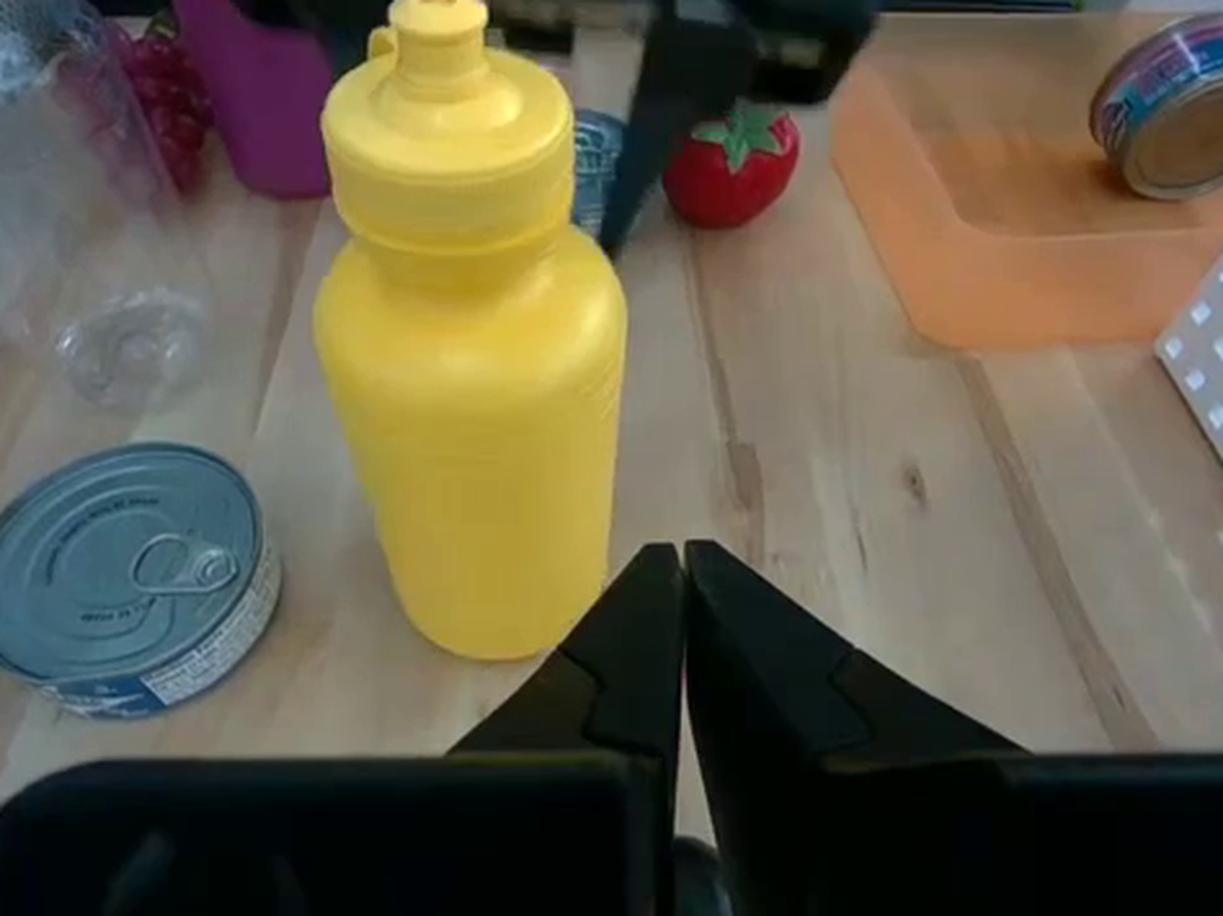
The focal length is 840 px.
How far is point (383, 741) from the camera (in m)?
0.26
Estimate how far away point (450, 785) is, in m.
0.04
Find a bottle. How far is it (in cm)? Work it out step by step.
Position in the image: (473, 349)
Endpoints: (316, 323), (628, 323)
Apparent size = 628 − 316 = 312 px
Real size ≈ 6.8 cm
Distance from the camera = focal length × real size / apparent size = 840 × 6.8 / 312 = 18.3 cm
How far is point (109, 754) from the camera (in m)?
0.25
